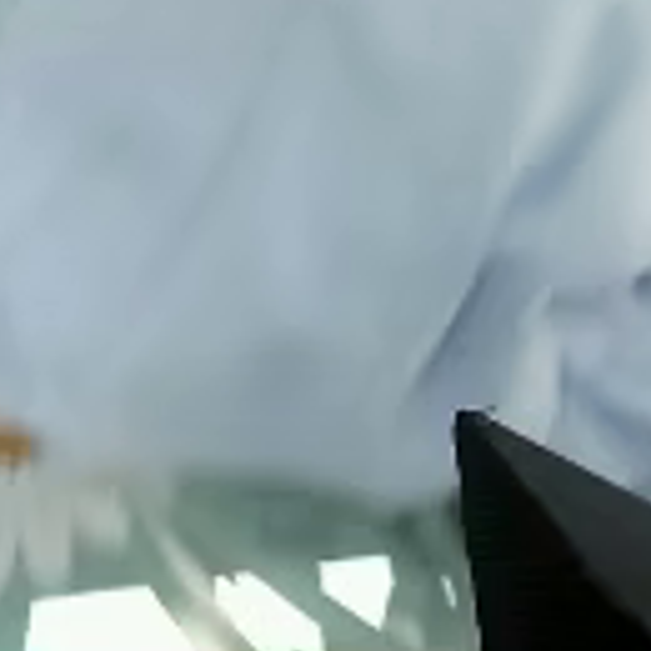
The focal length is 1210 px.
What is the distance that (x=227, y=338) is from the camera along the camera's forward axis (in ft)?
1.112

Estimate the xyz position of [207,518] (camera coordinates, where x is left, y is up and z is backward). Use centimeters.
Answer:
(3.4, -5.6, -35.1)

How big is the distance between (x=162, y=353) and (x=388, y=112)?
9.9 cm

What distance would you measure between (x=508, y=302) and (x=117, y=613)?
0.160 metres

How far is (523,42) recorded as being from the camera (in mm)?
383

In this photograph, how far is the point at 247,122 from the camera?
0.330 metres

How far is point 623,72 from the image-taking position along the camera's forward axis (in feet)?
1.348

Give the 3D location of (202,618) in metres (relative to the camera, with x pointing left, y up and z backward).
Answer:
(0.036, -0.087, -0.359)

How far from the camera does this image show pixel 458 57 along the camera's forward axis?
0.369m

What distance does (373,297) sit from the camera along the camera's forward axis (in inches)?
14.44

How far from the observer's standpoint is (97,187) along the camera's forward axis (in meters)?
0.307

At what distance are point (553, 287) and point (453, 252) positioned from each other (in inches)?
1.89

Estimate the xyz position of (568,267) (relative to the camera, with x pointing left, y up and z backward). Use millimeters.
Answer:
(-82, 20, -415)

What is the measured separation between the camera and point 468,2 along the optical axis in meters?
0.367

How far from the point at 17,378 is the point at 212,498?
0.075 meters

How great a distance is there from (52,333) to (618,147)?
21.2cm

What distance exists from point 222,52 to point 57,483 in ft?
0.406

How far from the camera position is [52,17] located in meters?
0.292
